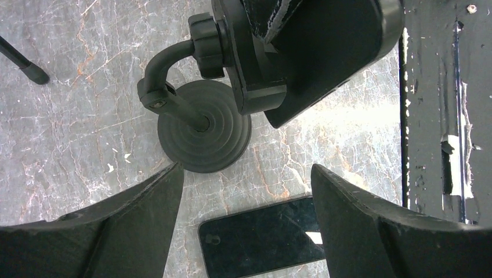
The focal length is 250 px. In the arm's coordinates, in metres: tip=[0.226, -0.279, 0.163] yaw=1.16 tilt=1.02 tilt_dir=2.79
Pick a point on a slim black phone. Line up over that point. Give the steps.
Slim black phone: at (260, 240)
Where the gripper would land: (259, 172)
Error right in the picture ~ 0.001 m
Error up in the picture ~ -0.077 m
Picture right, in the arm's axes = (cos(yaw), sin(yaw)) = (cos(1.16), sin(1.16)) = (0.399, 0.917)
Picture up, in the arm's axes = (-sin(yaw), cos(yaw)) = (-0.917, 0.399)
Move = error right * picture right + error up * picture up = 0.001 * (0.399, 0.917) + (-0.077) * (-0.917, 0.399) = (0.071, -0.030) m
Goal = tip + move = (0.226, -0.279) + (0.071, -0.030) = (0.297, -0.309) m
Distance to move = sqrt(0.071**2 + (-0.030)**2) = 0.077 m
Lined up to begin with (within 0.02 m)? 0.077 >= 0.02, so no
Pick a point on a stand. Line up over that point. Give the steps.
Stand: at (33, 72)
Where the gripper would land: (259, 172)
Error right in the picture ~ -0.275 m
Error up in the picture ~ 0.122 m
Picture right, in the arm's axes = (cos(yaw), sin(yaw)) = (cos(1.16), sin(1.16)) = (0.399, 0.917)
Picture up, in the arm's axes = (-sin(yaw), cos(yaw)) = (-0.917, 0.399)
Move = error right * picture right + error up * picture up = -0.275 * (0.399, 0.917) + 0.122 * (-0.917, 0.399) = (-0.222, -0.203) m
Goal = tip + move = (0.226, -0.279) + (-0.222, -0.203) = (0.004, -0.482) m
Distance to move = sqrt((-0.222)**2 + (-0.203)**2) = 0.301 m
Lined up to begin with (within 0.02 m)? 0.301 >= 0.02, so no
